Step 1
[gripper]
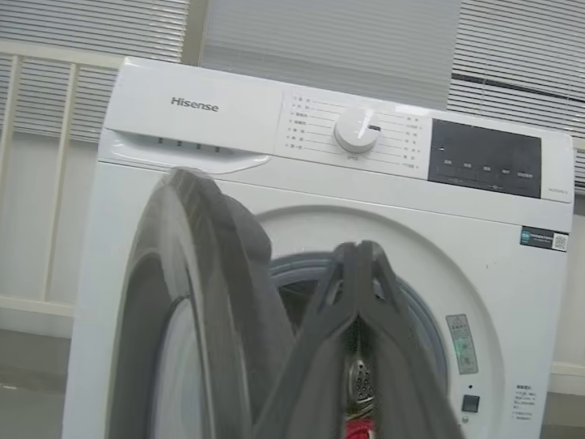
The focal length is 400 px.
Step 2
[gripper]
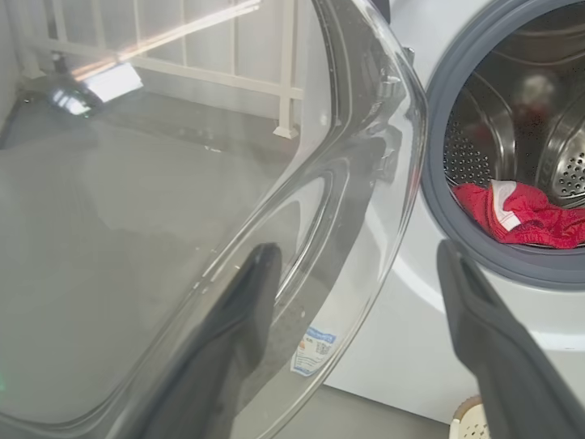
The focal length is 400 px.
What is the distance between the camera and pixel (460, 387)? About 21.3 inches
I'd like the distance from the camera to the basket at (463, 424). About 19.3 inches
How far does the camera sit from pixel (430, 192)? About 16.9 inches
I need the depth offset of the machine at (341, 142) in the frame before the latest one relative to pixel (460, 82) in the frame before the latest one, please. About -27.1 inches
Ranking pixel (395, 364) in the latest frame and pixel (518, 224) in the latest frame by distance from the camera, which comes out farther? Pixel (395, 364) in the latest frame
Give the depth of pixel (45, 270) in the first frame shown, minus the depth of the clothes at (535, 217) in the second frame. 30.8 inches
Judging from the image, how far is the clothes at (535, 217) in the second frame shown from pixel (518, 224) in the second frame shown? About 1.3 inches
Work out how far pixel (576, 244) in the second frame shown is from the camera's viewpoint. About 17.8 inches
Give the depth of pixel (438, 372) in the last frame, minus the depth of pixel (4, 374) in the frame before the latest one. -26.6 inches
